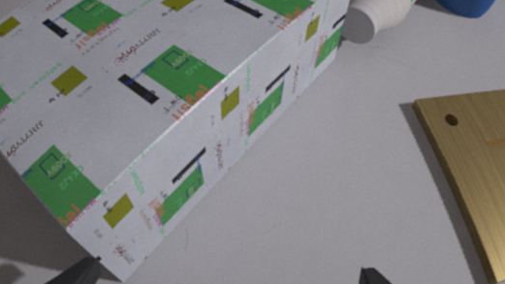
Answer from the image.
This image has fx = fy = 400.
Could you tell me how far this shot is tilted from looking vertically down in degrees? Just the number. 33
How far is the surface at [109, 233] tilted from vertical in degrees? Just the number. 0
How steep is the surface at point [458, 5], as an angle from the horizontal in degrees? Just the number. 80
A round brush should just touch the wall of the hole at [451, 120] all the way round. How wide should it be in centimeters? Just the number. 1.0
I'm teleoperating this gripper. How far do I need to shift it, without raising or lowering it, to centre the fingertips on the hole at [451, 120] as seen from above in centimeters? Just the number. 18.0
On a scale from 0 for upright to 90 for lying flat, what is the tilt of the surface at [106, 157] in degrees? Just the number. 90
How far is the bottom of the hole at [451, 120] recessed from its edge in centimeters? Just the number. 0.5
